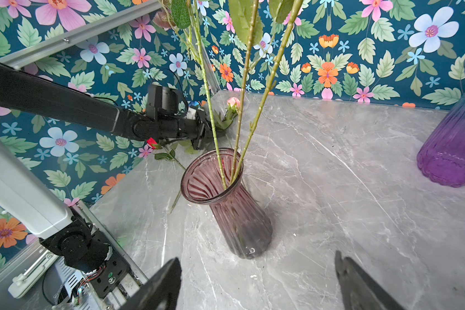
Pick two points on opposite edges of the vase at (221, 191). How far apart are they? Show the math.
Physical size ≈ 21.7 cm
Edges: (194, 160), (268, 245)
Apparent size = sqrt((268 - 194)^2 + (245 - 160)^2) = 113 px
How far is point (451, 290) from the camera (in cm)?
28.5
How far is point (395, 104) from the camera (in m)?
0.58
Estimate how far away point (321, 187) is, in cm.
45.8
